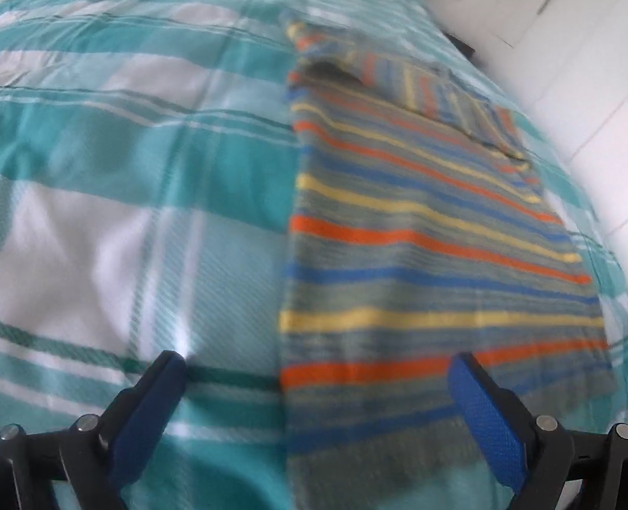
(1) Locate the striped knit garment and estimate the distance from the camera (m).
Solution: <414, 251>, 0.180 meters
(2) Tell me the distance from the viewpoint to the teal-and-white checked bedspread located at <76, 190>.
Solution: 0.127 meters
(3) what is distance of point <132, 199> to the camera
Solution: 0.137 meters
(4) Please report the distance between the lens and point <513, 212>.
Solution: 0.263 meters
